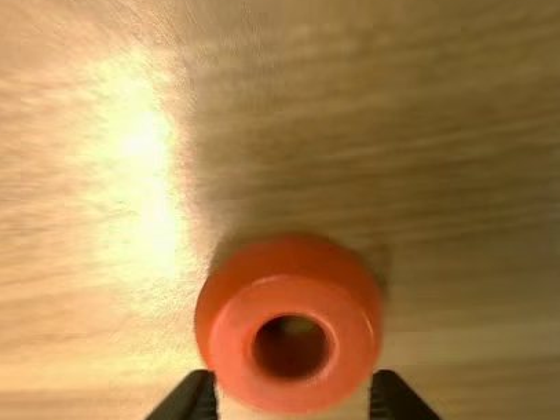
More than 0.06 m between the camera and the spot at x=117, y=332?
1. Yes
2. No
1.
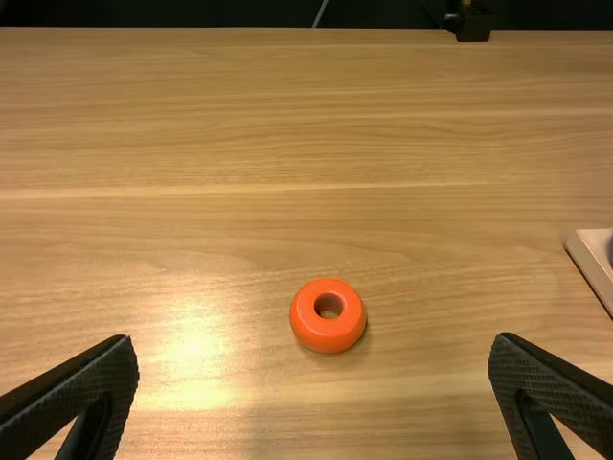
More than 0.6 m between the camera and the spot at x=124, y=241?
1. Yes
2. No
2.
